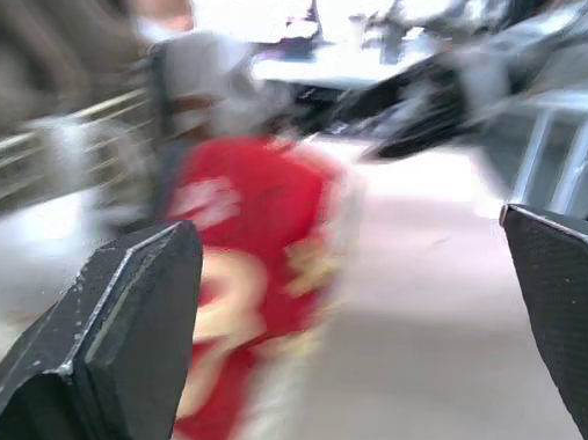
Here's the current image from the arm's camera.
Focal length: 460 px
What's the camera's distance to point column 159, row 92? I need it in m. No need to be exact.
About 0.28 meters
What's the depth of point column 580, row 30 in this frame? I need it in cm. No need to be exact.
About 34 centimeters
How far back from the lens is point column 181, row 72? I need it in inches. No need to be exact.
About 11 inches
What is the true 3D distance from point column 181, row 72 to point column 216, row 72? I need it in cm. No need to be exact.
About 2 centimeters
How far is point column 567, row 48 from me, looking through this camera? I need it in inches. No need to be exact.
About 13 inches
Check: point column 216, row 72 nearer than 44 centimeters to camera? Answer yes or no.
Yes
